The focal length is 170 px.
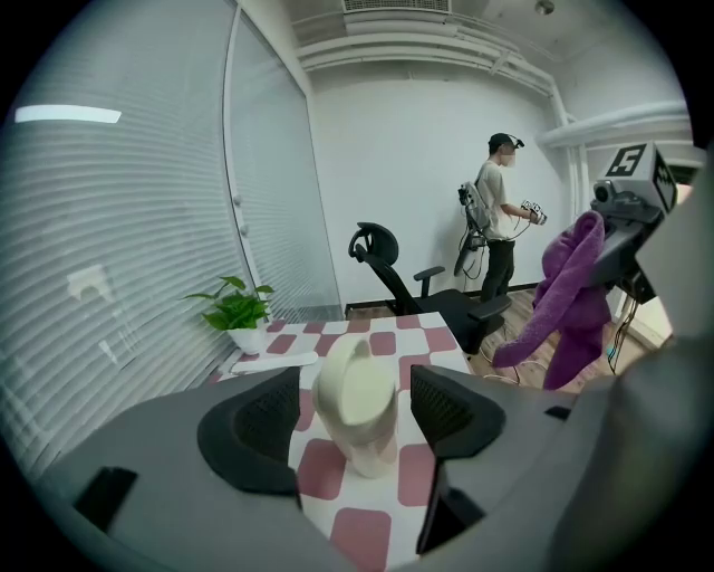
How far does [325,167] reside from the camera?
138.6 centimetres

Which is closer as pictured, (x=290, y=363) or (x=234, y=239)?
(x=290, y=363)

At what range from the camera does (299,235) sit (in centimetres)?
100.6

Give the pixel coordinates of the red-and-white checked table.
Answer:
[363, 536]

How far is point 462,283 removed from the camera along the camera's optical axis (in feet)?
5.878

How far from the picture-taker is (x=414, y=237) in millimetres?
1622

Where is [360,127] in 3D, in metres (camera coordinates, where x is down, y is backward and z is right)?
(-1.474, -1.256, 0.026)

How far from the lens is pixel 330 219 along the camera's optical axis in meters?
1.559

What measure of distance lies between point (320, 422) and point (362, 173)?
1.732 m

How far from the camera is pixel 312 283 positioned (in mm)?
1138

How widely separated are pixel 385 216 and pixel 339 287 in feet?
2.846

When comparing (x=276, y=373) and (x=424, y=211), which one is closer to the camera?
(x=276, y=373)

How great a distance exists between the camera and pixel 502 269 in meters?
1.129

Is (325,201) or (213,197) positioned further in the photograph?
(325,201)

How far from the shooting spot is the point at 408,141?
4.262 feet

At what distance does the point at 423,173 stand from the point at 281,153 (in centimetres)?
128.0

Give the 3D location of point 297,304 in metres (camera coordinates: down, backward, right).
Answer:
(0.113, -0.893, -0.334)

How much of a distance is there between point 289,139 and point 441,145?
1420 millimetres

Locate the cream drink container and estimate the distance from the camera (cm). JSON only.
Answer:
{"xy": [357, 391], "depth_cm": 7.8}
